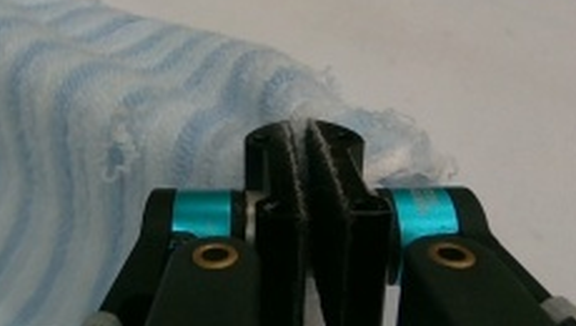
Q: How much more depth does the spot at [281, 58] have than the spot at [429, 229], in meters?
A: roughly 0.09 meters
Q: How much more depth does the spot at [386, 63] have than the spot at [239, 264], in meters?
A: roughly 0.15 meters
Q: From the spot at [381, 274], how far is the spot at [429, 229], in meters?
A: roughly 0.01 meters
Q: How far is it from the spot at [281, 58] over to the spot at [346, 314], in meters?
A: roughly 0.11 meters
